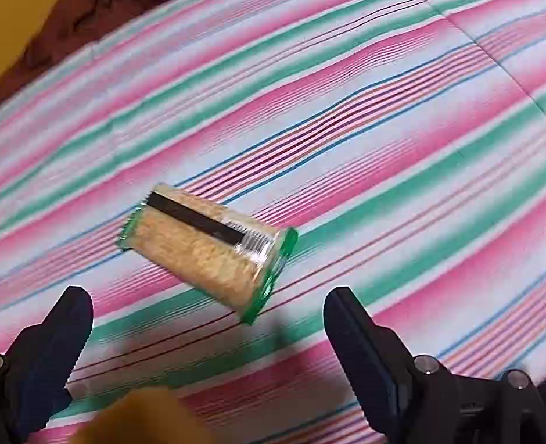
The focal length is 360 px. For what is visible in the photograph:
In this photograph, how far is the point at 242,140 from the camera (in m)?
0.26

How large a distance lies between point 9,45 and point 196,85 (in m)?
0.76

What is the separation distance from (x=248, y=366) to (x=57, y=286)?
165mm

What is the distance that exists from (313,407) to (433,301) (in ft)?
0.29

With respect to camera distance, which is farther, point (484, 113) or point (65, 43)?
point (65, 43)

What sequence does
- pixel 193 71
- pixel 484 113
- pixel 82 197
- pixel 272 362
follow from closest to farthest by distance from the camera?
pixel 272 362, pixel 484 113, pixel 82 197, pixel 193 71

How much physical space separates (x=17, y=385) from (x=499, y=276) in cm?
23.1

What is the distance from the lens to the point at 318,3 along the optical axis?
31.5 cm

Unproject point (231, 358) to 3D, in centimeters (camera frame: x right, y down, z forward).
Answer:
(-2.2, 8.0, 19.9)

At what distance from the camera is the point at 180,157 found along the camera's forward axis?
0.27 metres

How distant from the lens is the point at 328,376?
0.18 metres

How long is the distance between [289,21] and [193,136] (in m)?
0.16

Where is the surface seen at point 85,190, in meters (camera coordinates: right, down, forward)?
(-0.160, -0.025, 0.276)

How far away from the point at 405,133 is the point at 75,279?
26.9 cm

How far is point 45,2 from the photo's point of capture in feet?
2.02

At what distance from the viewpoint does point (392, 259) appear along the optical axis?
0.671 feet

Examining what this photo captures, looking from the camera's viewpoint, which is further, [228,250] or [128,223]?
[128,223]

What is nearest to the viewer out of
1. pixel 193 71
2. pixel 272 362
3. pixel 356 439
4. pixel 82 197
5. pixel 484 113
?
pixel 356 439

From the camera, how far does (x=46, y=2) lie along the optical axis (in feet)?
2.03

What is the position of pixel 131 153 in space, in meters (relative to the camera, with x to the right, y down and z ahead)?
(-0.119, -0.058, 0.282)

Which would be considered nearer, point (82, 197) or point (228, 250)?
point (228, 250)

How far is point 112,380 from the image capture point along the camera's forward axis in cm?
20.3

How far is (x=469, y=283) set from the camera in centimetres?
18.8
